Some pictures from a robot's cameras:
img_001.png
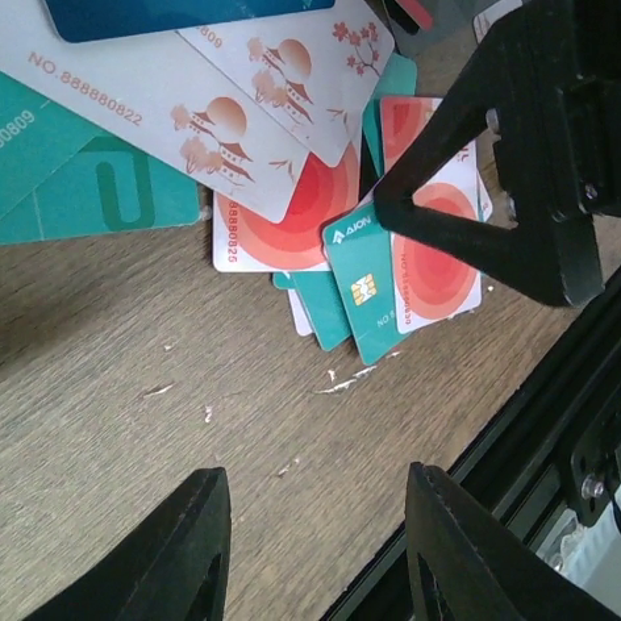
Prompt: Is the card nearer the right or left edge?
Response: left

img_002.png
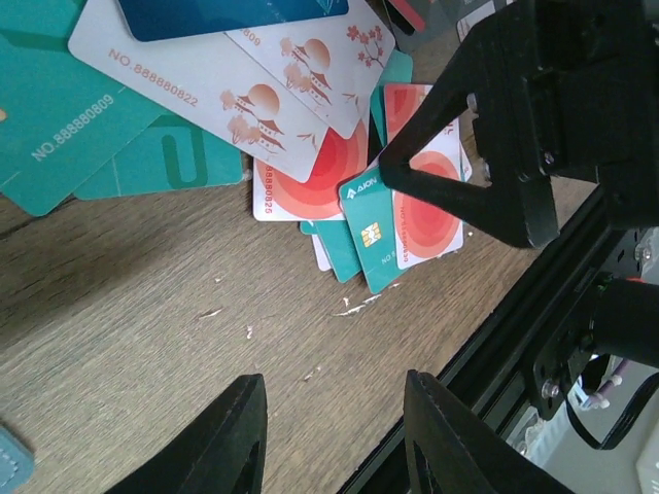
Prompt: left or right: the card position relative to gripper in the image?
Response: left

